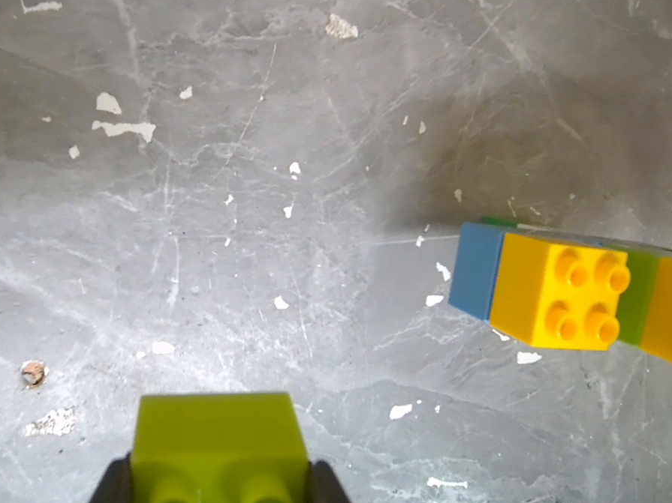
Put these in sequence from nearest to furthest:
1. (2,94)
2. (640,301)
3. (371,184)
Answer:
(2,94), (640,301), (371,184)

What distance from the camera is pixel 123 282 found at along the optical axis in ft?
0.61

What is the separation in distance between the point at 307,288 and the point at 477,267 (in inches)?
2.66

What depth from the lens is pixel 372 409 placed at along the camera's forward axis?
10.26 inches

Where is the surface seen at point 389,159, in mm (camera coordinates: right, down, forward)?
(22, -40, 237)

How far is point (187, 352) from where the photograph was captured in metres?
0.21

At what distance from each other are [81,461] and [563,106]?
0.27 metres

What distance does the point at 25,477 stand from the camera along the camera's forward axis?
7.19 inches

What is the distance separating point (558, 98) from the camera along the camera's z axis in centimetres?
27.9

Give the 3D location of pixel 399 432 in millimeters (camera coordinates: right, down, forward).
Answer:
(27, 83, 272)

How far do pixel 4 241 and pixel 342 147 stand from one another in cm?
14.3

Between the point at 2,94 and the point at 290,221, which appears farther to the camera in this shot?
the point at 290,221

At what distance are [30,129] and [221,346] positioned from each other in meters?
0.11

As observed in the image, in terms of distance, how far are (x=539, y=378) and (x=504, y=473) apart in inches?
2.05

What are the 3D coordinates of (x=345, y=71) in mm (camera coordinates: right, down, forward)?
(3, -72, 218)

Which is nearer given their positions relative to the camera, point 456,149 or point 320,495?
point 320,495

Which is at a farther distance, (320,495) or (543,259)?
(543,259)

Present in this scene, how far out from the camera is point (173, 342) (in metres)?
0.20

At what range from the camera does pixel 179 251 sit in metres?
0.20

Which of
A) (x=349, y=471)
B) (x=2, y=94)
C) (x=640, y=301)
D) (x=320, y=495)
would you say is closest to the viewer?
(x=320, y=495)

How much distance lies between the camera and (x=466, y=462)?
0.30 m

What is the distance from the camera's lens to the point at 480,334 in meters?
0.28

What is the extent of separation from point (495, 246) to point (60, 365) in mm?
172
